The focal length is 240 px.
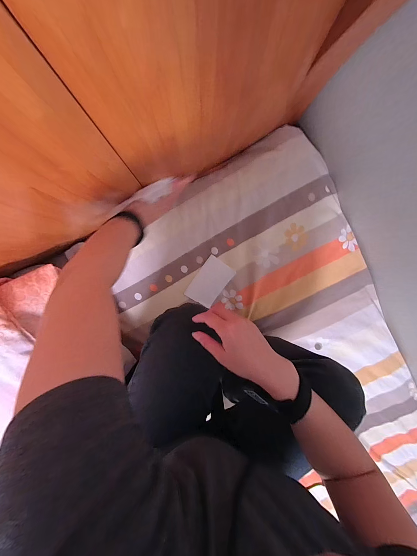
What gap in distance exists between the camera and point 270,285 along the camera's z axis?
683 mm

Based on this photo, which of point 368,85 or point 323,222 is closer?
point 368,85

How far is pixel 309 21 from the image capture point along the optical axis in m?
0.267

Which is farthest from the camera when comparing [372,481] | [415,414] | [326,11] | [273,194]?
[415,414]

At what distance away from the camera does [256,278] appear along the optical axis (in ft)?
2.213

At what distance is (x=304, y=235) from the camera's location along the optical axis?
2.109 ft

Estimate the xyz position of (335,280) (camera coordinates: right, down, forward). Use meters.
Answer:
(0.366, 0.007, 0.673)

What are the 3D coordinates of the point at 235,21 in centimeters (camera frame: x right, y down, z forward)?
(2.5, -23.8, 22.2)

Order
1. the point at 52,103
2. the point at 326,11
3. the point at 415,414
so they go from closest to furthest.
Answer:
the point at 52,103 → the point at 326,11 → the point at 415,414

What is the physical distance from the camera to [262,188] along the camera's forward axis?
602 mm

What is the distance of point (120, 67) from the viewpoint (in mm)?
208

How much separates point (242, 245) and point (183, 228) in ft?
0.541

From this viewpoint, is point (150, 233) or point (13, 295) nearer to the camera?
point (13, 295)

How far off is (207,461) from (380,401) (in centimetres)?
77.2

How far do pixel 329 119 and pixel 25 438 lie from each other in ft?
2.353

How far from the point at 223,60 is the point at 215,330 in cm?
31.8

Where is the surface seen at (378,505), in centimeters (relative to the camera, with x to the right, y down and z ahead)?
(20.7, 27.6, 28.0)

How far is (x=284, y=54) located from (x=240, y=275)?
0.465m

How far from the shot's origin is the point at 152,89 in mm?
244

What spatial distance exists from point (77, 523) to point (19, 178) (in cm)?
31.2

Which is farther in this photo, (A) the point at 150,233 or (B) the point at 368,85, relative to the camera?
(A) the point at 150,233

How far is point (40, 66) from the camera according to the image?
7.27 inches

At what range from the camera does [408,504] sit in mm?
822
